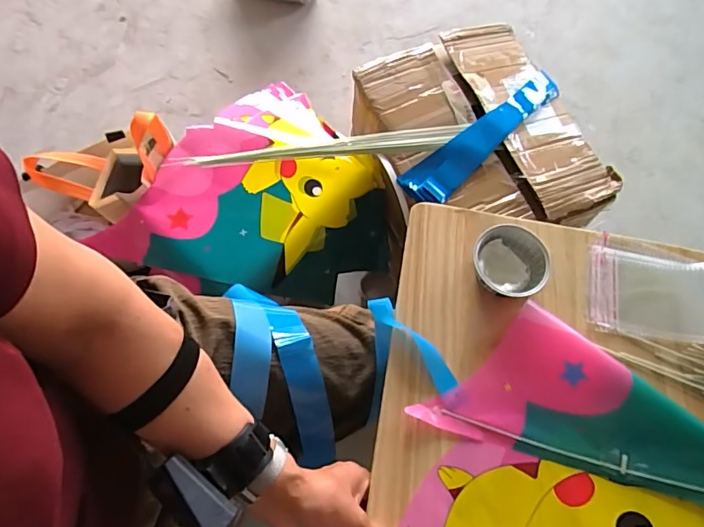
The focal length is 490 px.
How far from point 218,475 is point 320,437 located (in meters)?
0.232

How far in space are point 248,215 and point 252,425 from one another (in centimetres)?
52.1

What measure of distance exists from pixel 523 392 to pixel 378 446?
163mm

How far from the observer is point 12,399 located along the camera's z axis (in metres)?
0.239

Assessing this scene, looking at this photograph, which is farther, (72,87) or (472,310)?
(72,87)

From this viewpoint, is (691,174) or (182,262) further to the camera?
(691,174)

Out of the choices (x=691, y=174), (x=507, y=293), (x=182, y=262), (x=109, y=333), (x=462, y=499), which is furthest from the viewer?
(x=691, y=174)

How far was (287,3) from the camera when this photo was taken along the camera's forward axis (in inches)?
56.38

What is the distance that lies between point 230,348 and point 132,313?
19.7 centimetres

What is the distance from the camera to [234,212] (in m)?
0.878

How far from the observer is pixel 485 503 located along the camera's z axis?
0.486 metres

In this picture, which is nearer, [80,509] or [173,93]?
[80,509]

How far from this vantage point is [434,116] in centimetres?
87.9

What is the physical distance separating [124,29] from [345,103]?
2.268 feet

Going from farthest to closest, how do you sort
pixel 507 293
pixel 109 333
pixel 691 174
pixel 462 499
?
pixel 691 174 → pixel 507 293 → pixel 462 499 → pixel 109 333

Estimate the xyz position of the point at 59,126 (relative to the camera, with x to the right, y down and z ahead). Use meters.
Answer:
(-0.748, -0.349, 1.255)

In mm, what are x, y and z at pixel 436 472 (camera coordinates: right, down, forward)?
(86, 211, 496)

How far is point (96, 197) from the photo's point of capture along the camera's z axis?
2.788 ft

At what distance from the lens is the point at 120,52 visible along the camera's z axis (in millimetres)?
1363

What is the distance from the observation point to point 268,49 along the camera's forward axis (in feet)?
4.660

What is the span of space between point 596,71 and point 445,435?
49.71 inches

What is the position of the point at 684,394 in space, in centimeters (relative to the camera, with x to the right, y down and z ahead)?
(36.0, 14.2, 53.2)

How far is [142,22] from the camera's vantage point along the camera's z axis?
1415 millimetres
